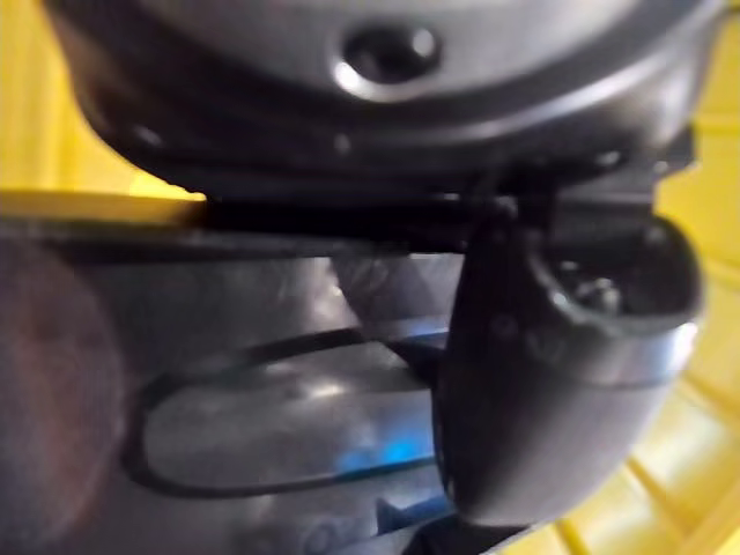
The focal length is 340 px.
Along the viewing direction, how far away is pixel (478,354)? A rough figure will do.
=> Somewhere near 7 centimetres.
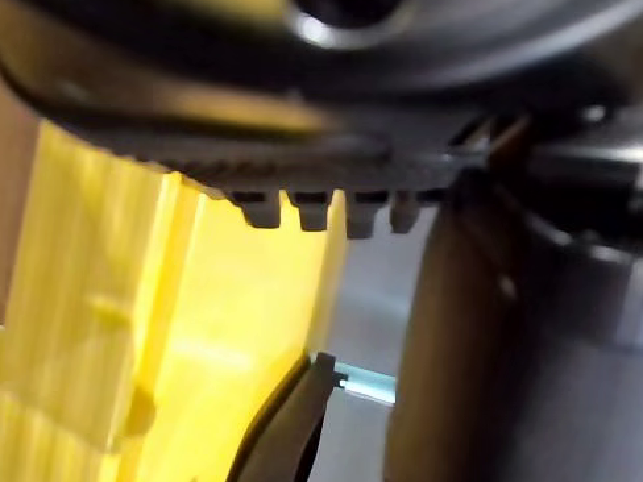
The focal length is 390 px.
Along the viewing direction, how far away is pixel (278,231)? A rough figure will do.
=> Somewhere near 21 centimetres.
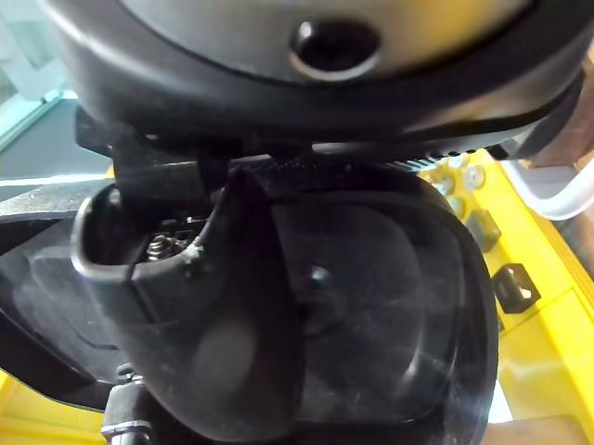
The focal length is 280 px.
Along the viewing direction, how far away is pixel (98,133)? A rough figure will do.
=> Somewhere near 7 centimetres.
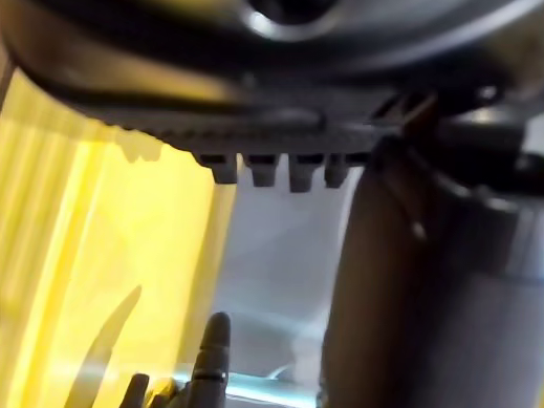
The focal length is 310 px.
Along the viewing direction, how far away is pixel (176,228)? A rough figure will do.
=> Somewhere near 19 centimetres.
